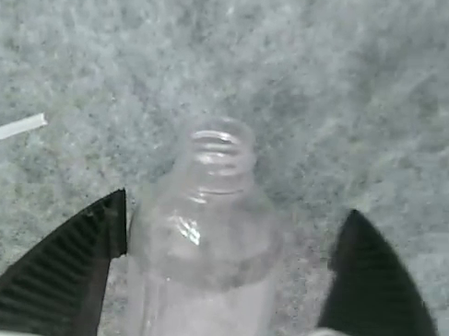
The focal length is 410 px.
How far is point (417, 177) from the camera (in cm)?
13.8
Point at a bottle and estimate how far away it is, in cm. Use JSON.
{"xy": [206, 240], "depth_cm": 13.0}
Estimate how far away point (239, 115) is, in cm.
12.8
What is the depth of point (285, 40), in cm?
12.0
